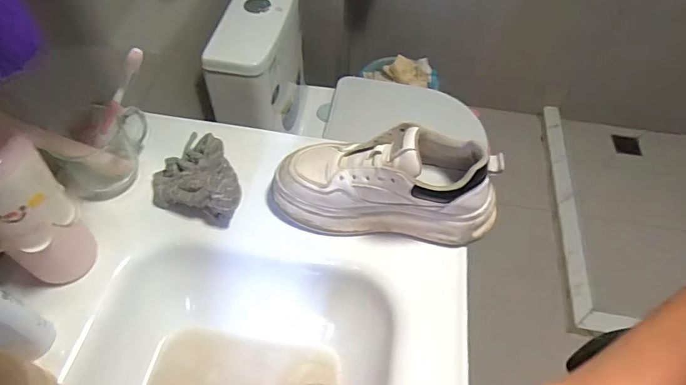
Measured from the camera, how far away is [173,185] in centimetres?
52.2

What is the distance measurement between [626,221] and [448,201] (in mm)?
1317

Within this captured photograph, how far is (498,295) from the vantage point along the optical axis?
1.411 meters

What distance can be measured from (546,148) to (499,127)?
7.05 inches

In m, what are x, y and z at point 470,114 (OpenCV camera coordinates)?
(0.349, -0.214, 1.242)

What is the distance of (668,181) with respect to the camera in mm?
1553

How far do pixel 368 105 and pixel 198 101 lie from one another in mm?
475

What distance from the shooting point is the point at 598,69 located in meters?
1.570

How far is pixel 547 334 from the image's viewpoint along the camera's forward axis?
1.353m

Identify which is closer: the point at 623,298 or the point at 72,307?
the point at 72,307

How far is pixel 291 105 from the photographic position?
115.5 centimetres

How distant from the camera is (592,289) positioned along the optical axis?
1368 millimetres

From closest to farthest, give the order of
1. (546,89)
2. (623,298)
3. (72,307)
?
(72,307), (623,298), (546,89)

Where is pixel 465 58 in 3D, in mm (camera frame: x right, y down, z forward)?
(426, -467, 1578)

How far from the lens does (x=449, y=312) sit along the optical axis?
0.535 m

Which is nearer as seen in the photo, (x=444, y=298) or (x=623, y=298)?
(x=444, y=298)

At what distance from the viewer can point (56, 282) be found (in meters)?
0.484

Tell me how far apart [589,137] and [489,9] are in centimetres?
64.2

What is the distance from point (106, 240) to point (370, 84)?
0.834 meters

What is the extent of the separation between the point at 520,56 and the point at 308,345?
136.1cm

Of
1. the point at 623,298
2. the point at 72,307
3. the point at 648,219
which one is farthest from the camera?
the point at 648,219

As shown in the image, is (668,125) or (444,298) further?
(668,125)

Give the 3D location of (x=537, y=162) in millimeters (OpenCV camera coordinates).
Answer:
(683, -104, 1593)
